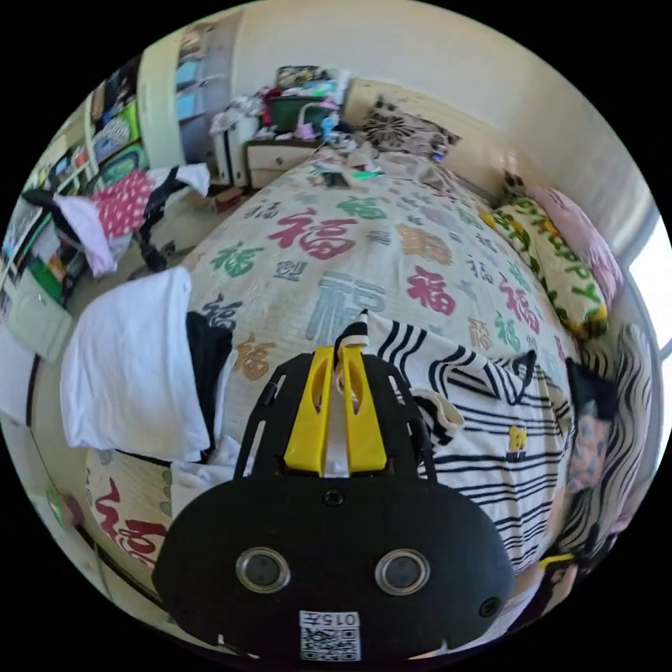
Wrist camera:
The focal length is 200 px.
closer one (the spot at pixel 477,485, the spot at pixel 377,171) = The spot at pixel 477,485.
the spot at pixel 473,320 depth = 15.1 inches.
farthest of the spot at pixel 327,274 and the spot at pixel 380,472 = The spot at pixel 327,274.
